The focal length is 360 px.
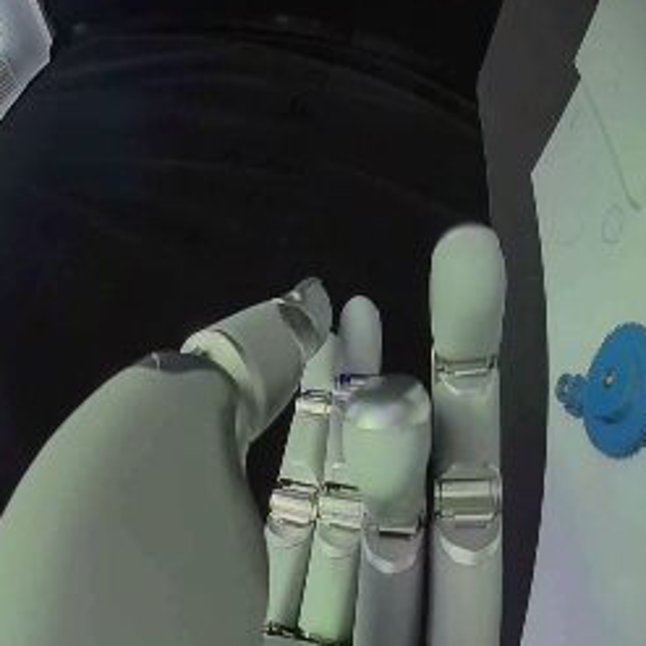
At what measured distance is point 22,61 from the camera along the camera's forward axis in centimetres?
108.1

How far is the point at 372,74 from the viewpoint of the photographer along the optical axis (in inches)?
36.74

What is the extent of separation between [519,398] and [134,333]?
2.004ft

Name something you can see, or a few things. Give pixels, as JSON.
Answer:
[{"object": "blue gear", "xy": [621, 372]}]

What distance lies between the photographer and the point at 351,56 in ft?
3.19

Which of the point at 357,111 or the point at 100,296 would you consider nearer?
the point at 100,296

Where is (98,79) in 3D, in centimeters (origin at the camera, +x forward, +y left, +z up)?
(100.3, 71.8, 73.9)

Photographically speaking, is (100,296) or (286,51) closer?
(100,296)

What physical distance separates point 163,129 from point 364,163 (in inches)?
20.22

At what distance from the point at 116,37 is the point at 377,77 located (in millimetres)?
1027

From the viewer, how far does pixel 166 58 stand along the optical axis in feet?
3.30

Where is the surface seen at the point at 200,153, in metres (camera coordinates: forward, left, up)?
(0.793, 0.272, 0.336)

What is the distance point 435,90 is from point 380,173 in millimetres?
357

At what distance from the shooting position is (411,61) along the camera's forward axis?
3.209ft

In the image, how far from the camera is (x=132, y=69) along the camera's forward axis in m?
1.00

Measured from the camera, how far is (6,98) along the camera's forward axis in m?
1.04

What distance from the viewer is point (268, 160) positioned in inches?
30.59

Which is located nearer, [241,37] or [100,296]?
[100,296]
